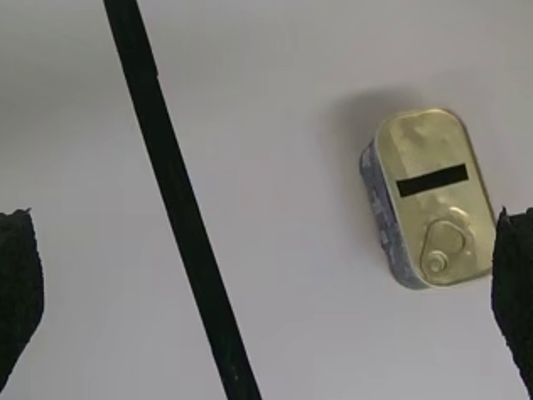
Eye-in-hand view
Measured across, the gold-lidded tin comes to 67 mm.
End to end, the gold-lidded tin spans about 99 mm.
